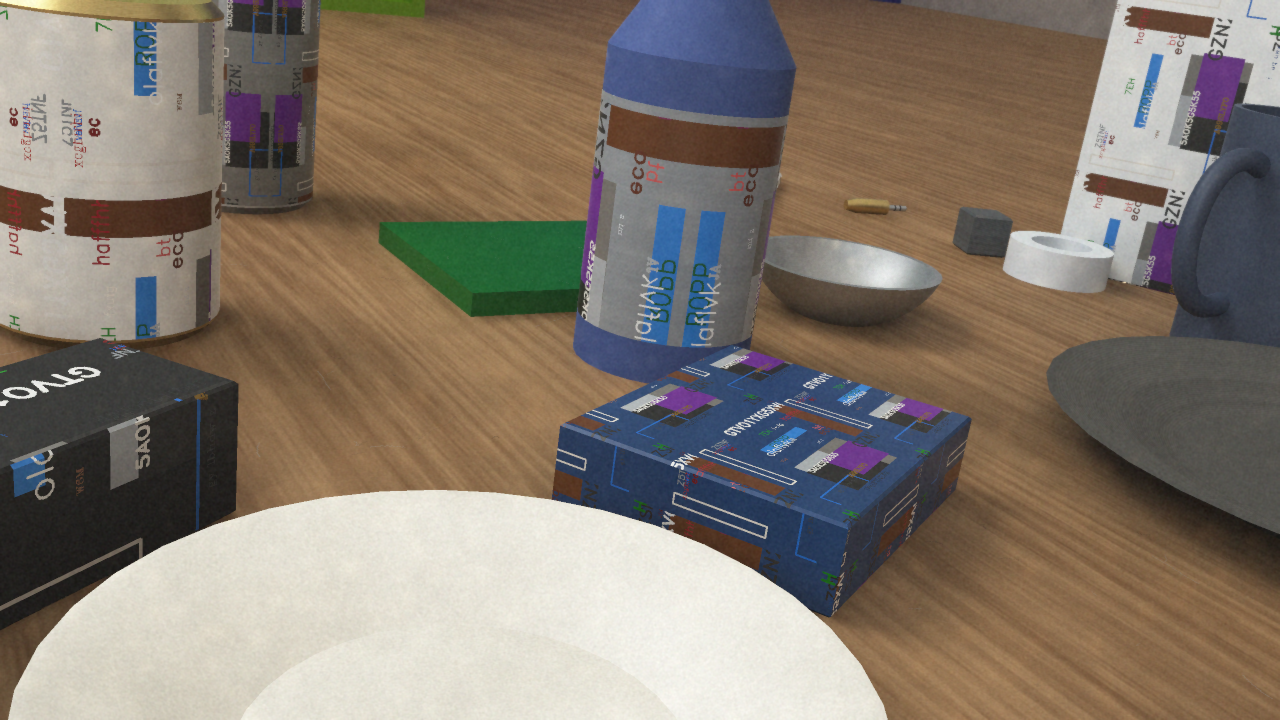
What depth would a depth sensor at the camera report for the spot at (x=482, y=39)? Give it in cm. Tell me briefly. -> Approximately 149.2 centimeters.
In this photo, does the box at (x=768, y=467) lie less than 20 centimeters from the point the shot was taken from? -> No.
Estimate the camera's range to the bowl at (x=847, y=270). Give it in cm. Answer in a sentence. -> That's 58.0 centimeters.
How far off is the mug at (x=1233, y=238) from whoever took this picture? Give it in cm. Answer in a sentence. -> The camera is 54.2 centimeters from the mug at (x=1233, y=238).
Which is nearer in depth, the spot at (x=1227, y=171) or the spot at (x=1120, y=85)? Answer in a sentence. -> The spot at (x=1227, y=171) is closer.
